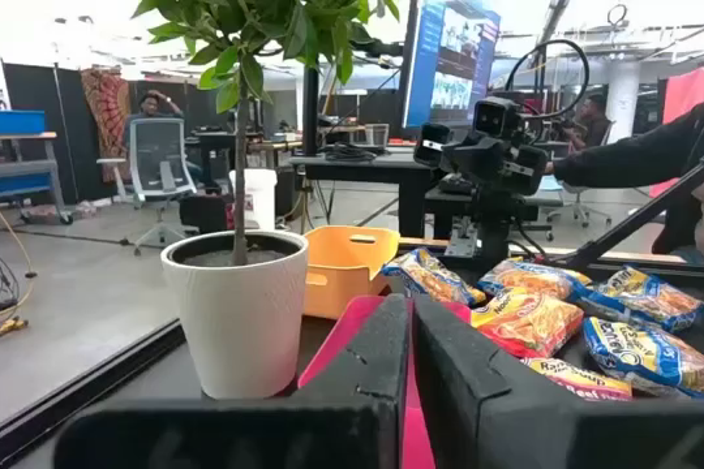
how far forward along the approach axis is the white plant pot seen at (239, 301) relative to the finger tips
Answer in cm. 21.8 cm
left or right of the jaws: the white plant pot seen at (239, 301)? Left
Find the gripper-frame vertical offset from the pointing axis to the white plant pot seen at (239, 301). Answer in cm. Down 11.5 cm
